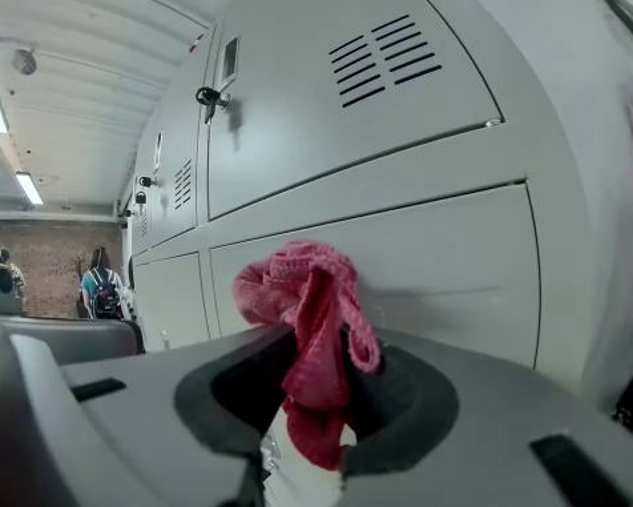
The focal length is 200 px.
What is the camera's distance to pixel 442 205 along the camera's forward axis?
0.087 m

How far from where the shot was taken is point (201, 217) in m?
0.218

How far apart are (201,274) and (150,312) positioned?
34.6 cm

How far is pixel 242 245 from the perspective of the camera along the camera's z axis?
17.4 centimetres

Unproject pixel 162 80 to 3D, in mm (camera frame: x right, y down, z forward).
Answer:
(-1257, -1342, 1012)

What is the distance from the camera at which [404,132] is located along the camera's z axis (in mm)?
92

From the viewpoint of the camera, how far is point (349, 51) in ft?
0.332

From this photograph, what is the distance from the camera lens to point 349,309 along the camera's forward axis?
0.324 ft

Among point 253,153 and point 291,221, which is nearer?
point 291,221

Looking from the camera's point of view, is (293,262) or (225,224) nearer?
(293,262)

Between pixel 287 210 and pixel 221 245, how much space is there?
0.316 feet

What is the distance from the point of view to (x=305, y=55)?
0.122 meters

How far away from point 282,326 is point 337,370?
3.6cm

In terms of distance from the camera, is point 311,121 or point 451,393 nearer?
point 451,393

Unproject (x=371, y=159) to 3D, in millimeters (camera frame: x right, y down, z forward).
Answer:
(32, -54, 105)

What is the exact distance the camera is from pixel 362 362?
8.7 centimetres

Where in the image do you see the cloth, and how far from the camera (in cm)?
[309, 337], 10.2 cm

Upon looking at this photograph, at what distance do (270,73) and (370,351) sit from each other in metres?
0.233
